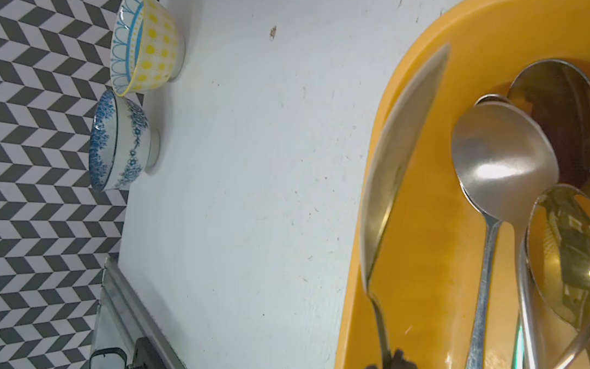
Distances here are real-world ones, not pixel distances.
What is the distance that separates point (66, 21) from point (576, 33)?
62.0 cm

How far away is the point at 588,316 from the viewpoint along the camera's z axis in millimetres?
111

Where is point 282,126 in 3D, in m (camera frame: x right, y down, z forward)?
(-0.007, -0.043, 0.294)

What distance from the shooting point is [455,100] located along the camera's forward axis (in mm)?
146

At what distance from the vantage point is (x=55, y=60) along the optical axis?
55.6 centimetres

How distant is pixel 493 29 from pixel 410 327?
0.419ft

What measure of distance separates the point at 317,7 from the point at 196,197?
0.723ft

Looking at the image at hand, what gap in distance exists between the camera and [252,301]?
31.2 centimetres

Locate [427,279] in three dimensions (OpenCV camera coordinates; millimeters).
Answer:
(66, 43, 174)

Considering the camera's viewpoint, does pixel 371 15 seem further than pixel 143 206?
No

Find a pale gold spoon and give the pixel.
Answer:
(404, 165)

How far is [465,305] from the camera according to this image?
0.566ft

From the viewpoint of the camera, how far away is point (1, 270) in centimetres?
59.2

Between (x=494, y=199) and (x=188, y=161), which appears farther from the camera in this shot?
(x=188, y=161)

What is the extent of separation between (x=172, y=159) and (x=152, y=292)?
0.483 ft

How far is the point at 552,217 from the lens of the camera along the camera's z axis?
0.116 metres

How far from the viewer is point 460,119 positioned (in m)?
0.145

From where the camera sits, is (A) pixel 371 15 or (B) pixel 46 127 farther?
(B) pixel 46 127
